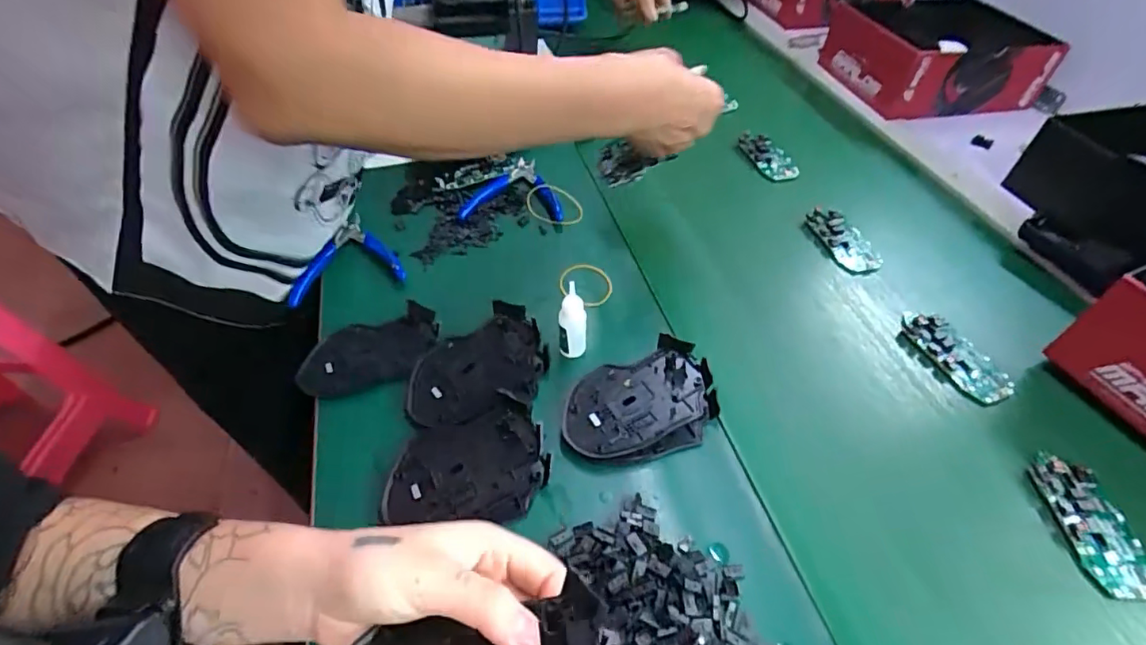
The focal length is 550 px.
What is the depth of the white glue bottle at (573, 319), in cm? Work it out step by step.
Edge pixels: (572, 280), (572, 359)
Real size across the line of sight ~ 6.3 cm
Apparent size = 359 - 280 = 79 px
Distance = focal length * real size / apparent size = 550 * 6.3 / 79 = 43.9 cm
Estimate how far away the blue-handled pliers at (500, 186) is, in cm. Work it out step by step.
Edge pixels: (457, 211), (563, 214)
Real size across the line of sight ~ 11.6 cm
Apparent size = sqrt((563 - 457)**2 + (214 - 211)**2) = 106 px
Distance = focal length * real size / apparent size = 550 * 11.6 / 106 = 60.2 cm
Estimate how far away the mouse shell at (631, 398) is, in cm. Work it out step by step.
Edge pixels: (564, 408), (720, 409)
Real size across the line of sight ~ 11.6 cm
Apparent size = sqrt((720 - 564)**2 + (409 - 408)**2) = 156 px
Distance = focal length * real size / apparent size = 550 * 11.6 / 156 = 40.9 cm
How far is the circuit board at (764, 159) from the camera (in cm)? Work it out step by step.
Edge pixels: (742, 132), (791, 180)
Real size across the line of sight ~ 8.3 cm
Apparent size = sqrt((791 - 742)**2 + (180 - 132)**2) = 69 px
Distance = focal length * real size / apparent size = 550 * 8.3 / 69 = 66.2 cm
